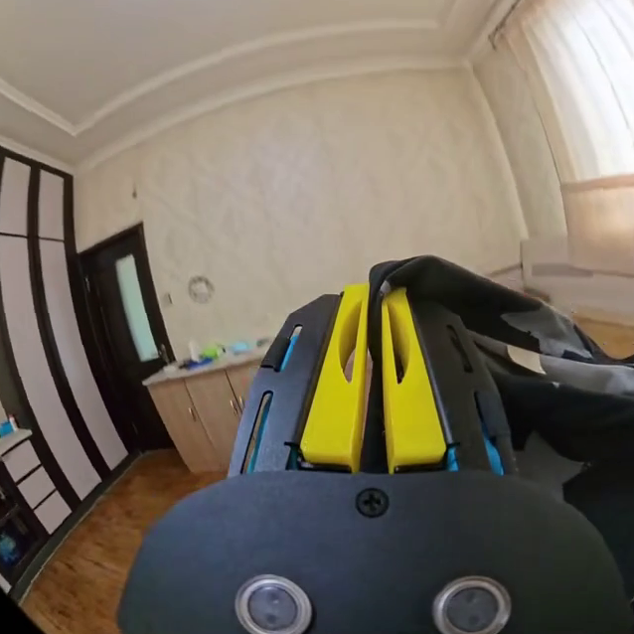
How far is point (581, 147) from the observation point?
3.533ft

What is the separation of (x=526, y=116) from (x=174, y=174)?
3.19m

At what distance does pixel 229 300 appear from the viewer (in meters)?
2.43

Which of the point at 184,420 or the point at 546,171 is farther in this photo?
the point at 184,420

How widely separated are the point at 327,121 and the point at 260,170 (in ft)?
2.34

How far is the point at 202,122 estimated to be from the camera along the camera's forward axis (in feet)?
7.15

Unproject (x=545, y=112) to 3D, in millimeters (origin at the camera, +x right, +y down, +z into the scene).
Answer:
(1652, -1564, 1261)

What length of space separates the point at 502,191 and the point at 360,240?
4.705ft

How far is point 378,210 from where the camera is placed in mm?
2151

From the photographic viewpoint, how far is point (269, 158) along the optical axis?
2179mm

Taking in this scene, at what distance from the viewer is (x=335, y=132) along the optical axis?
6.819 feet

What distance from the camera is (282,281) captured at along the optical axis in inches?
92.06

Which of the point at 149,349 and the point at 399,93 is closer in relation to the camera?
the point at 399,93

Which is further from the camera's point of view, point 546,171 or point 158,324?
point 158,324

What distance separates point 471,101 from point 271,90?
191.3cm

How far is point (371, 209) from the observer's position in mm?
2156

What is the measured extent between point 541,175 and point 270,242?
237.4 centimetres

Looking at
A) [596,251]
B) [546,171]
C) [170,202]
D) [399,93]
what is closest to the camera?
[596,251]

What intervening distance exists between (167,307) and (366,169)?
86.12 inches

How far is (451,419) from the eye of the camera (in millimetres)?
65

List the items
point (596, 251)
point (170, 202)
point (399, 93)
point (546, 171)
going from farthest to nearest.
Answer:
1. point (170, 202)
2. point (399, 93)
3. point (546, 171)
4. point (596, 251)

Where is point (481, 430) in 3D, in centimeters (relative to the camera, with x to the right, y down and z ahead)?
(4.0, 3.1, 6.0)

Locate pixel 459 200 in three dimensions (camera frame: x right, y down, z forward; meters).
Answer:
(1.207, -1.016, 2.063)
